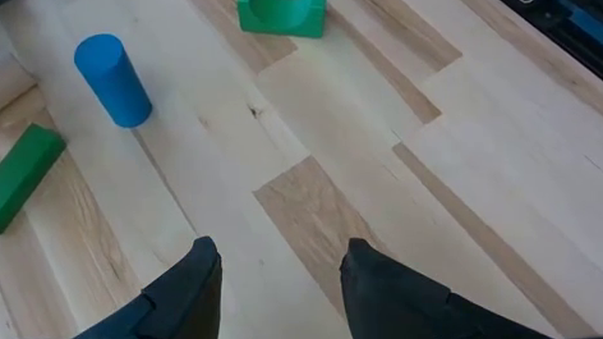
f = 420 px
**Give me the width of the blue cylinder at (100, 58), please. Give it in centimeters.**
2.8

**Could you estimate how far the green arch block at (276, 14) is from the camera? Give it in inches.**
11.8

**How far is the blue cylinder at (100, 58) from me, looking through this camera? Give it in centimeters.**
23.6

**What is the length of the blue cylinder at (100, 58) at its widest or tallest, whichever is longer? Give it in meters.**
0.064

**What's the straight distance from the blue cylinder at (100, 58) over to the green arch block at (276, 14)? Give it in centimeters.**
13.4

